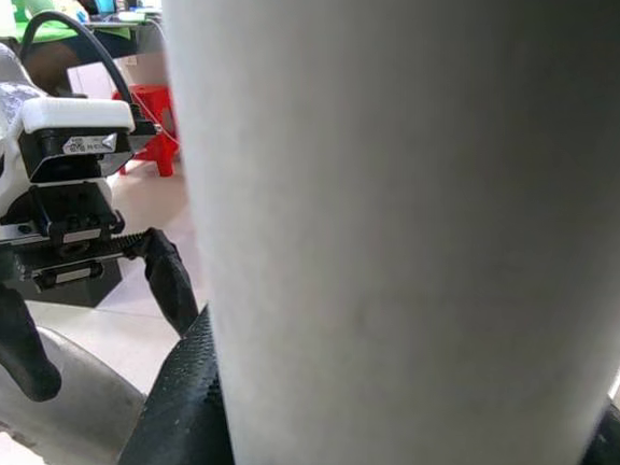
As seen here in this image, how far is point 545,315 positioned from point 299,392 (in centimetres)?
3.4

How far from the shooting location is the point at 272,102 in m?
0.049

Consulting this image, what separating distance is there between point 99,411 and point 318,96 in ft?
1.188

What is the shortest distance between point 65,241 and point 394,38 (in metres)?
0.237

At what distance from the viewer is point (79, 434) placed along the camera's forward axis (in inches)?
12.85

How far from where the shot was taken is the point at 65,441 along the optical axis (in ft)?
1.062

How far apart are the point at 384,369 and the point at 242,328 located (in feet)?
0.067

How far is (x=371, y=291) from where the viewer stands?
0.054 m

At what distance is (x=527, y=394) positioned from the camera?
0.189ft

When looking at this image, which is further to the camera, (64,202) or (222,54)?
(64,202)

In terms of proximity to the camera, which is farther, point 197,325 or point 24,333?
point 24,333

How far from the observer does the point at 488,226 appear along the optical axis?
1.91 inches

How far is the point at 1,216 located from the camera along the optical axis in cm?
23.7

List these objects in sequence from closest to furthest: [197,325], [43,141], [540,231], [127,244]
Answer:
[540,231]
[197,325]
[43,141]
[127,244]

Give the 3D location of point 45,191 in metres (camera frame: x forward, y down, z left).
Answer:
(0.225, -0.021, 0.136)

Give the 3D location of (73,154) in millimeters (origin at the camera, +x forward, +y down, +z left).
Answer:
(192, -34, 104)

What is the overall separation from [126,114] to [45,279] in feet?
0.355

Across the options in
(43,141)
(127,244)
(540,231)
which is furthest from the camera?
(127,244)

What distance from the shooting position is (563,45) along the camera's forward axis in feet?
0.142

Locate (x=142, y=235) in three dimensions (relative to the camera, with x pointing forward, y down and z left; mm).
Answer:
(266, 2, 102)

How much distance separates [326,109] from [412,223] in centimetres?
1.6

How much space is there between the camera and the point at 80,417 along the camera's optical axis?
0.326 meters

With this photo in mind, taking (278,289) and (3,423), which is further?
(3,423)
